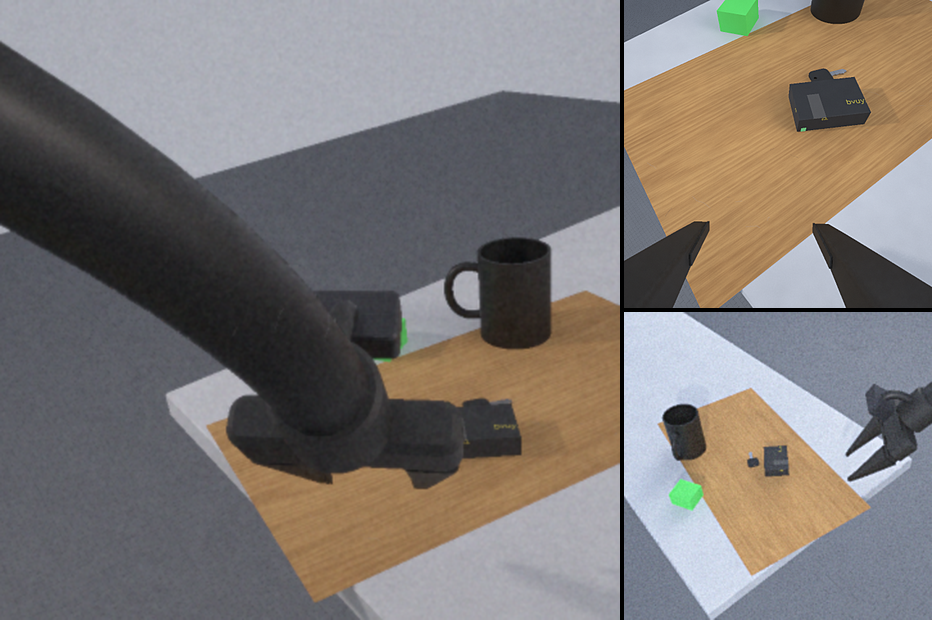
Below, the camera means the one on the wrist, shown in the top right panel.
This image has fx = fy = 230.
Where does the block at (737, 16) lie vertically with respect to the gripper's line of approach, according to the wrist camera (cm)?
Up 19.6cm
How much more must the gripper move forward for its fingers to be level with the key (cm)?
About 16.4cm
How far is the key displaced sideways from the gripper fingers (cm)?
Right 7.4cm
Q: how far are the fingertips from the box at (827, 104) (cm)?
About 15.0cm
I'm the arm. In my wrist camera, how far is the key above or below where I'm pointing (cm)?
Up 11.4cm
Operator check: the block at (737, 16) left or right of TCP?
Left
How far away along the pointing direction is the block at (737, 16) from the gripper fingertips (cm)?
About 20.3cm
